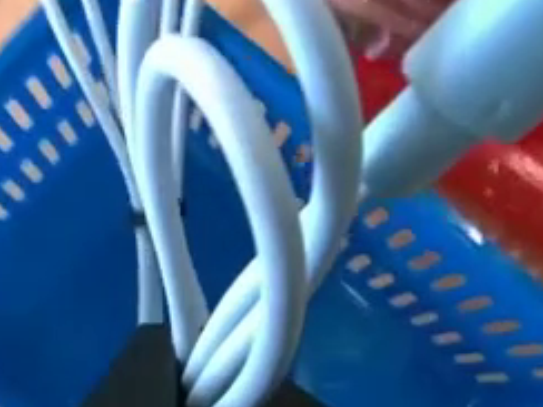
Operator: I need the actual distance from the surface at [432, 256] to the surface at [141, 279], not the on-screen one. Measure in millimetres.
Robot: approximately 68 millimeters
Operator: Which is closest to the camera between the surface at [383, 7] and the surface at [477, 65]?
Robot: the surface at [477, 65]
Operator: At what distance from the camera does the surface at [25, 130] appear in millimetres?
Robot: approximately 161 millimeters
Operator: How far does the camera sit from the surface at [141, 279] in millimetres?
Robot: approximately 178 millimeters
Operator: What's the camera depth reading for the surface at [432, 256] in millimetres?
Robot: approximately 165 millimeters
